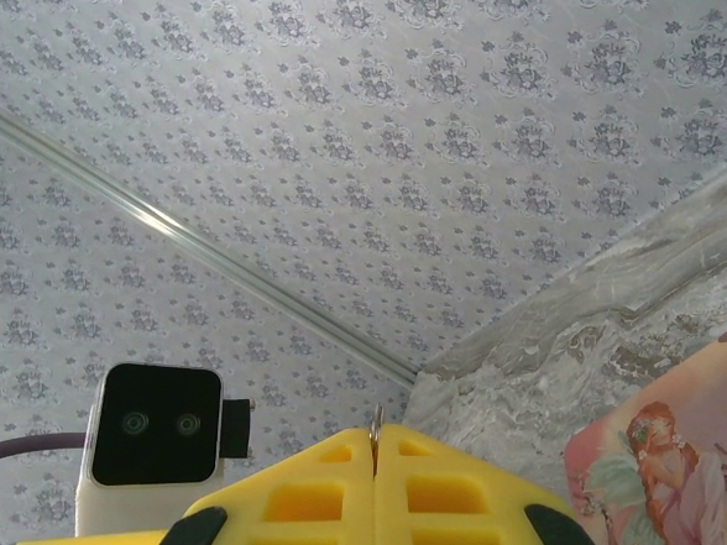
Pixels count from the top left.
What is the distance between the camera and the pink tin at pixel (683, 470)?
Somewhere near 26.3 cm.
Can you tell how much farther the camera is from the spot at (314, 393) than from the spot at (574, 299)?
29.4 cm more distance.
How far does the camera sit from the spot at (680, 80)?
It's 47.7 cm away.
Say how far the spot at (574, 299) is from the pink tin at pixel (683, 470).
That's roughly 37.0 cm.
Is the spot at (146, 179) at a shallower depth than the spot at (446, 507)? True or false?
false
Next, the distance between the spot at (314, 393) and the spot at (202, 171).
approx 44.7 cm
If I drew a straight line from the spot at (251, 302) to the spot at (146, 179), how long would it be?
29.5 cm or so.
